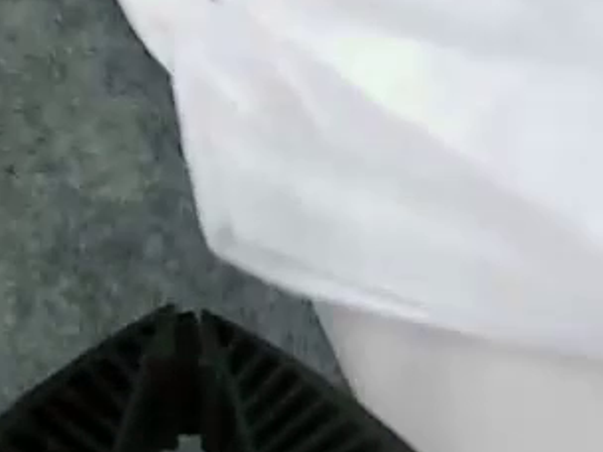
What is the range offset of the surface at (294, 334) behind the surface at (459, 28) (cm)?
~3.5 cm
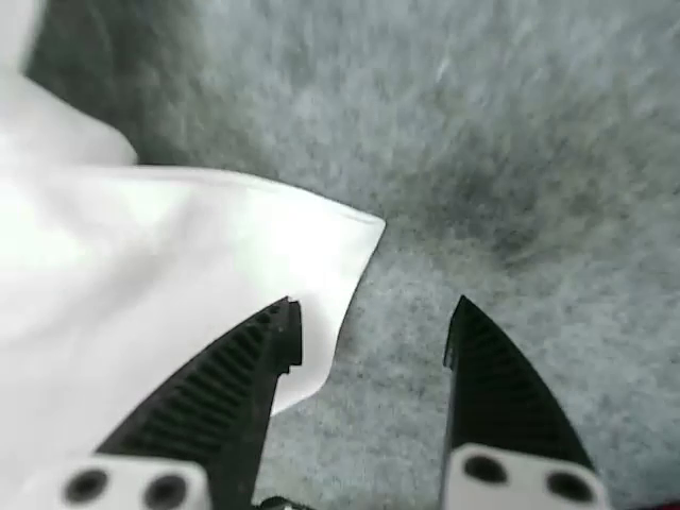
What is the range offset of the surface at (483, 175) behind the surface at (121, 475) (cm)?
~4.8 cm
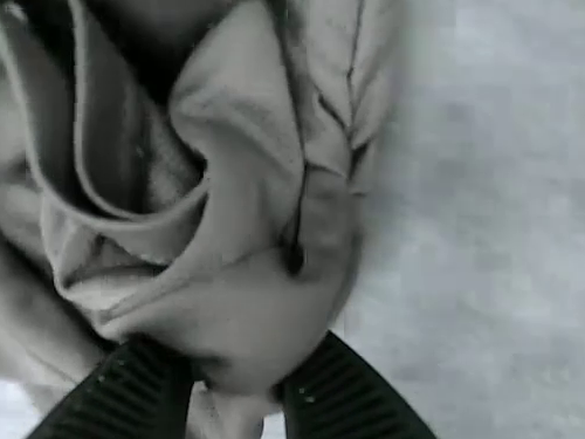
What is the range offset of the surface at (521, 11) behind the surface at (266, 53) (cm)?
~2.3 cm
